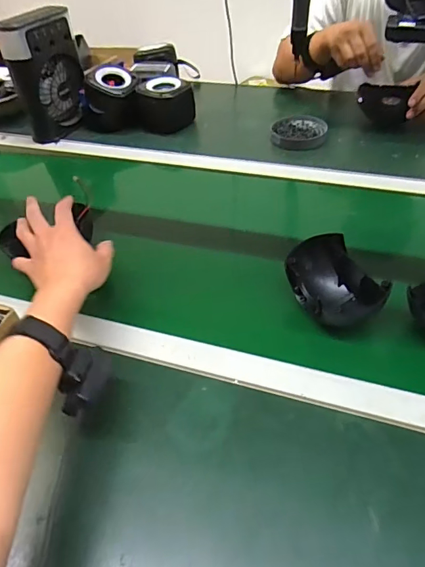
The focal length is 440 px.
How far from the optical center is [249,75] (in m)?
2.25

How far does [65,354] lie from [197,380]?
15.4cm

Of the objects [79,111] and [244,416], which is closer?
[244,416]

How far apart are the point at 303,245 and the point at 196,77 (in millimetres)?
817

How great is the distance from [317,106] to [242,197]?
0.31 meters

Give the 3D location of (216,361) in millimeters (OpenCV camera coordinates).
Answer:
(5, 92, 517)

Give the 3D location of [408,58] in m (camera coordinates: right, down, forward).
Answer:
(0.448, -0.511, 1.011)

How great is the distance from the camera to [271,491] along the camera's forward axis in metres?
0.41

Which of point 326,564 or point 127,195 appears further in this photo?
point 127,195

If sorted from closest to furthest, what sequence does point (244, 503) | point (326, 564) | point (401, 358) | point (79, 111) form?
1. point (326, 564)
2. point (244, 503)
3. point (401, 358)
4. point (79, 111)

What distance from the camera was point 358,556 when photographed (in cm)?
36.5

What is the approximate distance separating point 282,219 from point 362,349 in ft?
1.99

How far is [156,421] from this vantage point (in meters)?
0.47

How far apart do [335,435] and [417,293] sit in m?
0.20

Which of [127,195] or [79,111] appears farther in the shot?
[127,195]

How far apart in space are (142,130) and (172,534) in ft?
2.79

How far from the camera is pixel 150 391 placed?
49.7cm

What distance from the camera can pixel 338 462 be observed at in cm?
42.3

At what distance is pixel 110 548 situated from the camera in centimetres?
38.3

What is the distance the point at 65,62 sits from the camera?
975 mm

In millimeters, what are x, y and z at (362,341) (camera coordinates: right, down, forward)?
(205, 79, 592)

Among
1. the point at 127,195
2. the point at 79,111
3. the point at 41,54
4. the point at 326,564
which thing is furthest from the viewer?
the point at 127,195

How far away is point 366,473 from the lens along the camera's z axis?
41.5cm
